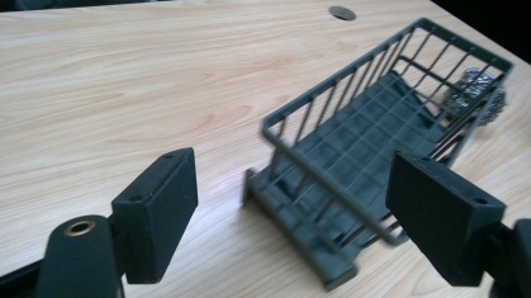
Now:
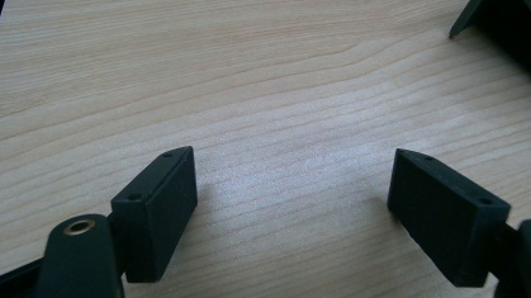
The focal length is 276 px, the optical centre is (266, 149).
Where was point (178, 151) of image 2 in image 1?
on the gripper
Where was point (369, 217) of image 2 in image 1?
out of view
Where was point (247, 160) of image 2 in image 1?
out of view
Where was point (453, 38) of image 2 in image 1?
[245, 205]
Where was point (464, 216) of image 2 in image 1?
on the gripper
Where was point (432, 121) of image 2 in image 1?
[222, 280]
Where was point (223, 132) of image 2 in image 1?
out of view
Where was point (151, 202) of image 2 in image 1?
on the gripper
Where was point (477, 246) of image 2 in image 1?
on the gripper
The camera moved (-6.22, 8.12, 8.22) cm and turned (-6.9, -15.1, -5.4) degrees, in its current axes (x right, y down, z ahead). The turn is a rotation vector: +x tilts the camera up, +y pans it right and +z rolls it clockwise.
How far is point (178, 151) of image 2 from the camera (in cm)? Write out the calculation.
In image 1: it moves with the camera, so can't triangulate
Estimated depth ≈ 8.6 cm
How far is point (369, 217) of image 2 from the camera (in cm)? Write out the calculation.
In image 1: out of view, so can't triangulate
Estimated depth ≈ 10.5 cm
